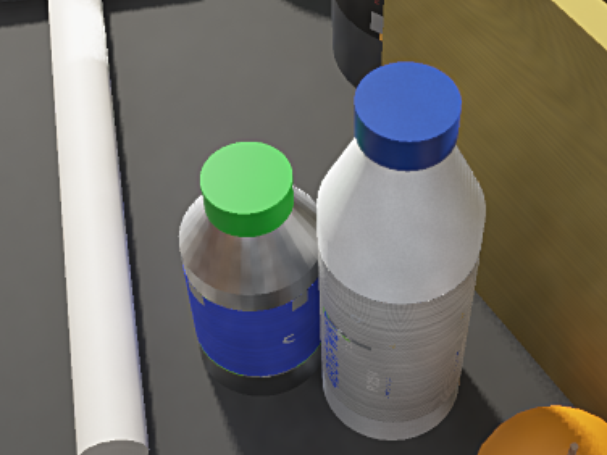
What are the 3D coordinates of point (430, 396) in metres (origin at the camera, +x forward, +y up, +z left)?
(0.415, -0.060, -0.045)

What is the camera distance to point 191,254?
0.397m

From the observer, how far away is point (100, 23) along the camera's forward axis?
21.47 inches

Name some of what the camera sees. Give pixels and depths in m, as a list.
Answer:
- hammer (86, 158): 0.488 m
- bottle (397, 255): 0.344 m

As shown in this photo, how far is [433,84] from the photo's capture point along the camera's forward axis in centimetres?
32.7

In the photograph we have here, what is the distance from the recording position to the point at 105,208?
475 mm

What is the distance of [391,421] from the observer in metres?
0.424

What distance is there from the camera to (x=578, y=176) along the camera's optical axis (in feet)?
1.189

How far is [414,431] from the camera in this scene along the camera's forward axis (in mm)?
433

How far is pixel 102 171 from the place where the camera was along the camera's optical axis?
486mm
